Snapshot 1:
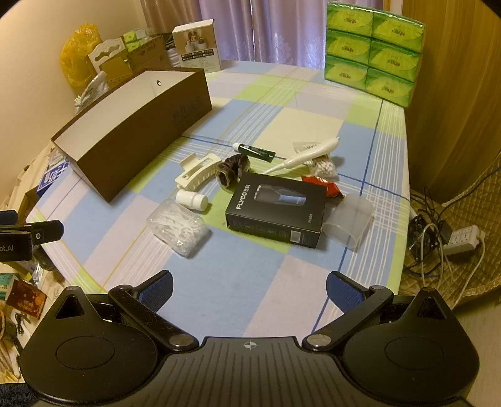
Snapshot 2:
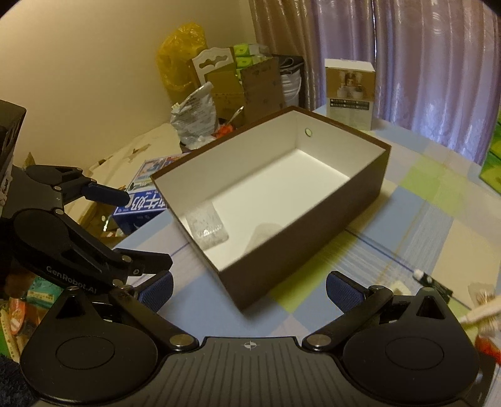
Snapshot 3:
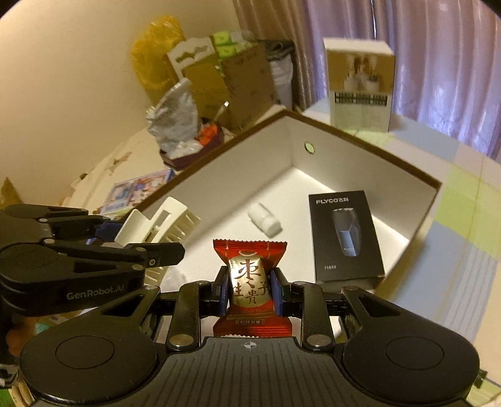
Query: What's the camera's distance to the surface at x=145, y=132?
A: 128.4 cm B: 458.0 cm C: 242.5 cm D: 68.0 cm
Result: A
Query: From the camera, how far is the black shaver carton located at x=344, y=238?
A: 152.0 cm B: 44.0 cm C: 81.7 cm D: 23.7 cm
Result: D
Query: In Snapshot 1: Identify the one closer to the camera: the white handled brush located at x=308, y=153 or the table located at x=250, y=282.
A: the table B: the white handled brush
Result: A
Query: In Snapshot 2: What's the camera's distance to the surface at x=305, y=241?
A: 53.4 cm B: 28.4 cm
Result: B
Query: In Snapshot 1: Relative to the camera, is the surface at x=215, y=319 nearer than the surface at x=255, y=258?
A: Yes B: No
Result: A
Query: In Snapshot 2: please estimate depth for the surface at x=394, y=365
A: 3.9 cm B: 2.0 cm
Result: A
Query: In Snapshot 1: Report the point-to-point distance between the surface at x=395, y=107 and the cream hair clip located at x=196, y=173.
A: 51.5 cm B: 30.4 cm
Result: A
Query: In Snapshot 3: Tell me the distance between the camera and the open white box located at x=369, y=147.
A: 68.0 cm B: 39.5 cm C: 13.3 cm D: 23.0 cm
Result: D
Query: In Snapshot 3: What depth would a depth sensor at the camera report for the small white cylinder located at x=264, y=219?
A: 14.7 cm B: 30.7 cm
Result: B
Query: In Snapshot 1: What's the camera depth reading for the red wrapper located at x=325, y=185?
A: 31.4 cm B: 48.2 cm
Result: A
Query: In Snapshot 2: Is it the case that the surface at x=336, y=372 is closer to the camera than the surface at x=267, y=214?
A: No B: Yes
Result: B
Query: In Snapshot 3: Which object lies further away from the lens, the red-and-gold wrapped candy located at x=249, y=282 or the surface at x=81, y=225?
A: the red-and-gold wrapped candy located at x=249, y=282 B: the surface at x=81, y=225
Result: B
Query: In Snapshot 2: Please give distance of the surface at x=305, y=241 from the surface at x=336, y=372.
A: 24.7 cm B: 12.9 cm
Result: A
